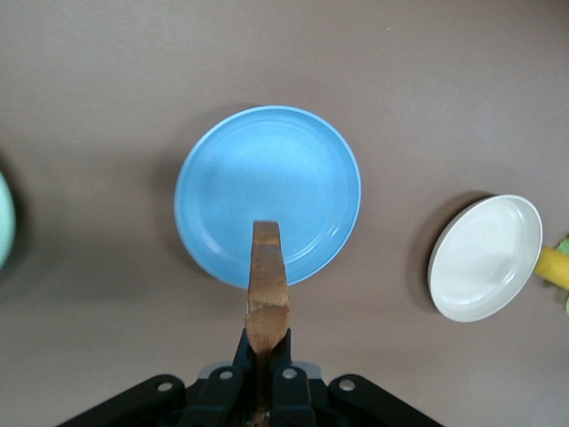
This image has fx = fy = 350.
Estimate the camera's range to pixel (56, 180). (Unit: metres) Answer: 0.316 m
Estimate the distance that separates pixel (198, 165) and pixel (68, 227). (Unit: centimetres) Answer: 14.0 cm
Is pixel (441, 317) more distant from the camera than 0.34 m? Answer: Yes
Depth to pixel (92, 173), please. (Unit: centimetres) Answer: 32.4 cm
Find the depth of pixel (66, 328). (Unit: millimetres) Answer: 363 mm
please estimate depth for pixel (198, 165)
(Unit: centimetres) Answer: 33.2 cm
